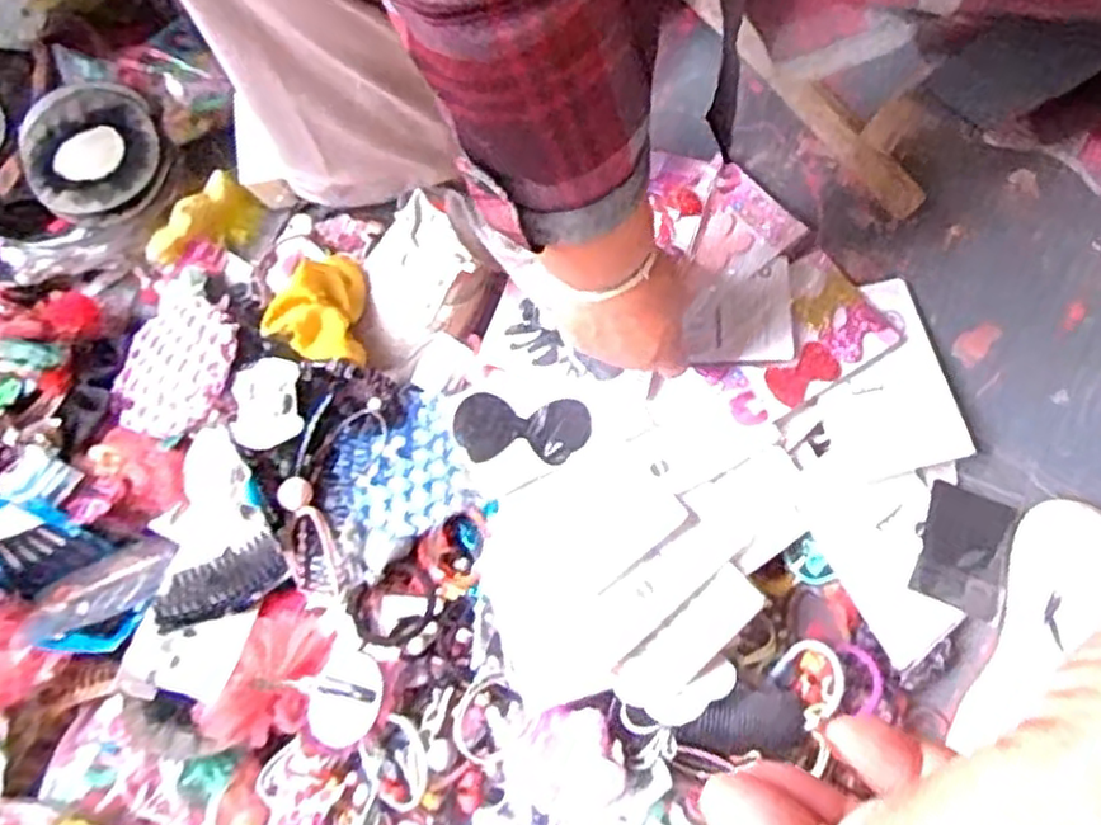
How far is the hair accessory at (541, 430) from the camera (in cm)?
60.7
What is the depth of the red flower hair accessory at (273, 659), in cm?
56.2
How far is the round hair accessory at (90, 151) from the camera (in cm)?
66.0
